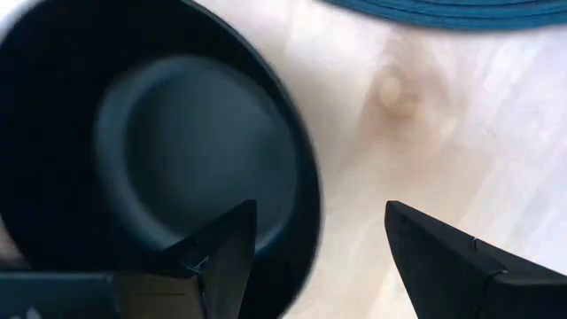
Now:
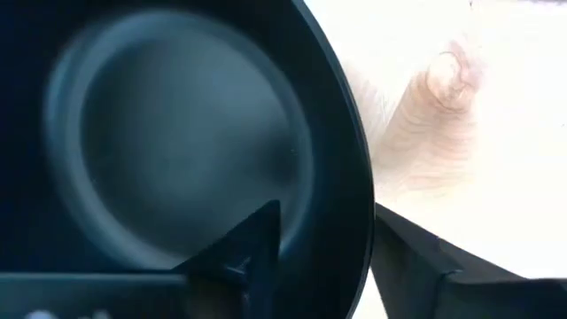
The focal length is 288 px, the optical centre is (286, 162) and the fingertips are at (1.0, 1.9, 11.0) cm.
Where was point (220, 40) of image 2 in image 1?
[213, 71]
